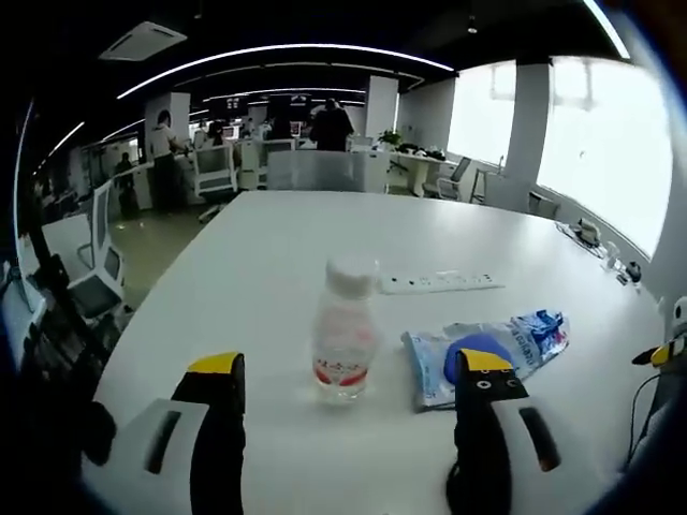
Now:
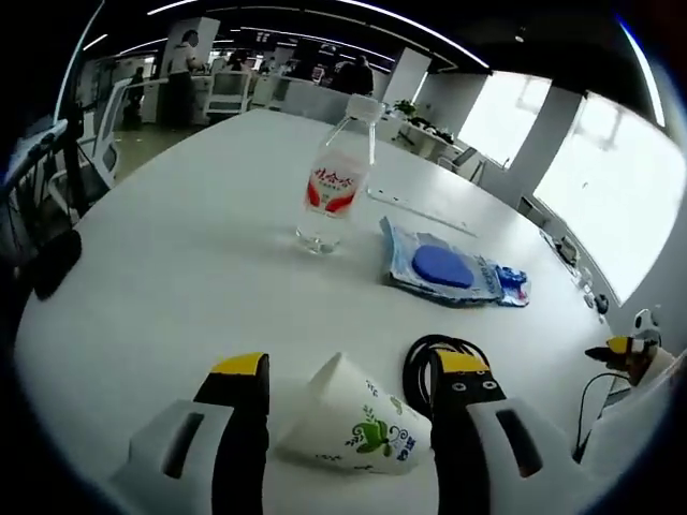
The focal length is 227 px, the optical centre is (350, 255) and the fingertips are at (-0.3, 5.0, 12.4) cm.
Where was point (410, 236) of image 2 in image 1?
[437, 338]
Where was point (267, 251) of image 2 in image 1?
[294, 412]
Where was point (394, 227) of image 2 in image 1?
[418, 338]
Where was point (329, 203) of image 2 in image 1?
[341, 381]
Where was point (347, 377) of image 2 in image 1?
out of view
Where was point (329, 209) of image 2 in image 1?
[343, 384]
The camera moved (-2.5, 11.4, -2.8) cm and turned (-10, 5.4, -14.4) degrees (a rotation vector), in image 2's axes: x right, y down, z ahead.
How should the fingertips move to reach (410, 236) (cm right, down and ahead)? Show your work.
Same point in image 1: (437, 338)
Lens distortion: too large to triangulate
Depth ≈ 33.5 cm
Right of the camera ≈ 9.2 cm
Down from the camera ≈ -2.8 cm
Offset = (right, down, depth) - fingertips = (9.2, -2.8, 33.5) - (-0.3, 5.0, 12.4) = (9.5, -7.8, 21.1) cm
Between the fingers? no
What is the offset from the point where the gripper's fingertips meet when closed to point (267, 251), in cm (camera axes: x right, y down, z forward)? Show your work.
Same point in image 1: (294, 412)
Lens distortion: too large to triangulate
Depth ≈ 23.5 cm
Right of the camera ≈ -8.9 cm
Down from the camera ≈ -0.4 cm
Offset = (right, down, depth) - fingertips = (-8.9, -0.4, 23.5) - (-0.3, 5.0, 12.4) = (-8.6, -5.4, 11.1) cm
Between the fingers? no
